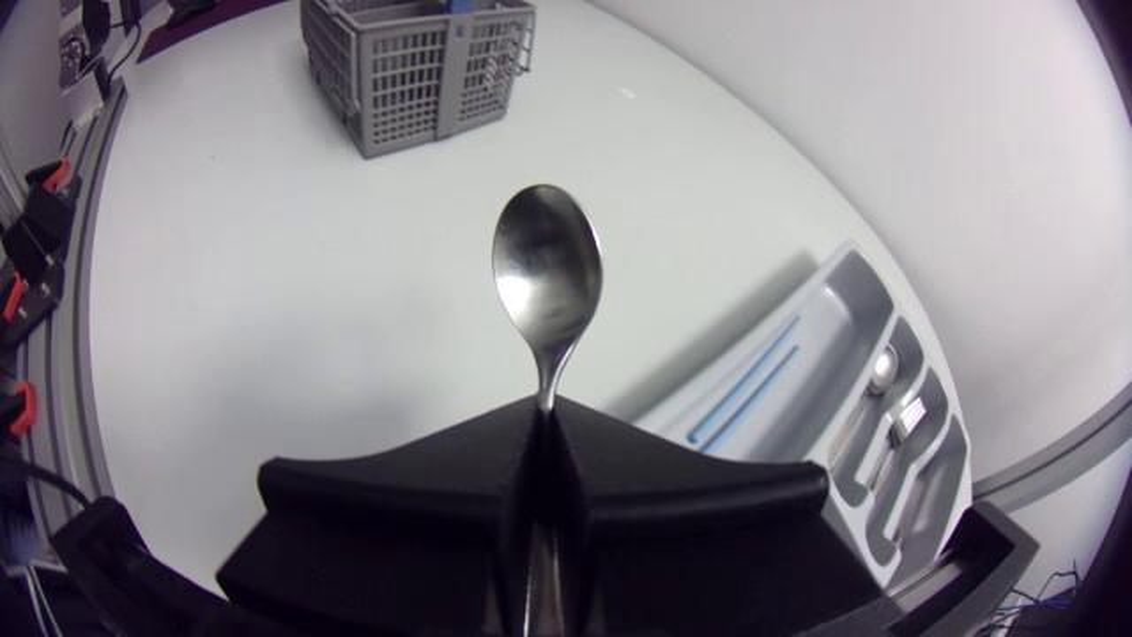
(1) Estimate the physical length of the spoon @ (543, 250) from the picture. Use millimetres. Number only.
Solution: 45
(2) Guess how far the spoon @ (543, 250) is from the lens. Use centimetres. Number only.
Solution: 9.8
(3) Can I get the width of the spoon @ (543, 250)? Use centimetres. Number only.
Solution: 2.4
